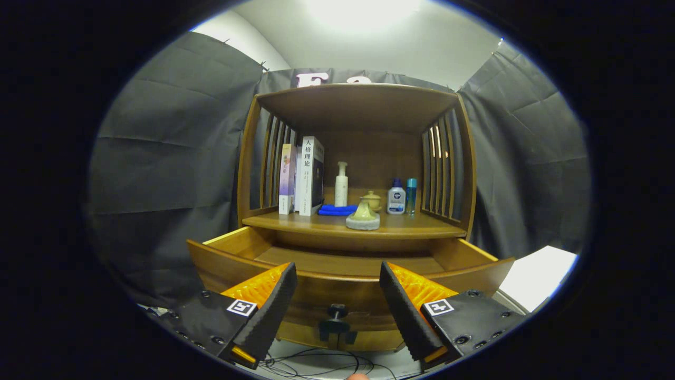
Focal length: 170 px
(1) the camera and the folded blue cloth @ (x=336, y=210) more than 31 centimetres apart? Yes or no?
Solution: yes
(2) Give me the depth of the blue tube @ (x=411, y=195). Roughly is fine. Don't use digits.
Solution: fifty-seven centimetres
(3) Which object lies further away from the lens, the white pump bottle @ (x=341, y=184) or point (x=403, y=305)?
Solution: the white pump bottle @ (x=341, y=184)
